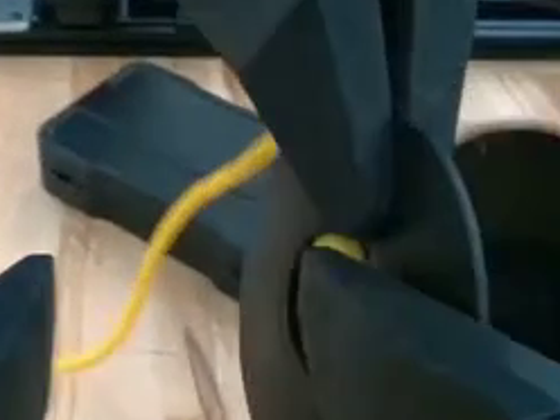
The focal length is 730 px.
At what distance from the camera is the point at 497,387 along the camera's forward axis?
72 millimetres

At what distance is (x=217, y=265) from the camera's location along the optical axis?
32.9 centimetres

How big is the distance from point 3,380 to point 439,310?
0.159 feet

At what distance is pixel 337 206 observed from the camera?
4.48 inches

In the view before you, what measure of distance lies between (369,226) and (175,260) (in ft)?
0.811

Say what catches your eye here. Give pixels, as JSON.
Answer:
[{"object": "yellow cord", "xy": [170, 231]}]

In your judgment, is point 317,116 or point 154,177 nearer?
point 317,116

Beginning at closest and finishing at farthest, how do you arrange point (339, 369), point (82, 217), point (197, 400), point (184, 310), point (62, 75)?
point (339, 369)
point (197, 400)
point (184, 310)
point (82, 217)
point (62, 75)

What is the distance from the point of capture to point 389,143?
0.112 meters

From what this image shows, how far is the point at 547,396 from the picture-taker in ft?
0.232

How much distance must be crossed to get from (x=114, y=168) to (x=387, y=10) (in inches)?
9.39

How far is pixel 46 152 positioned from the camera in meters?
0.351

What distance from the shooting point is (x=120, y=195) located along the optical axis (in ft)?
1.120

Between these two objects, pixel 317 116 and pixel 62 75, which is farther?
pixel 62 75

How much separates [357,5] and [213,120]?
268mm

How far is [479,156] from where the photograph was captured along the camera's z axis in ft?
0.482

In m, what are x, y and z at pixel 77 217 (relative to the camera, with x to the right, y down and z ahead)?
(-0.103, 0.004, 0.362)

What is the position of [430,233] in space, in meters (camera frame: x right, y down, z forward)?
(0.020, 0.003, 0.107)
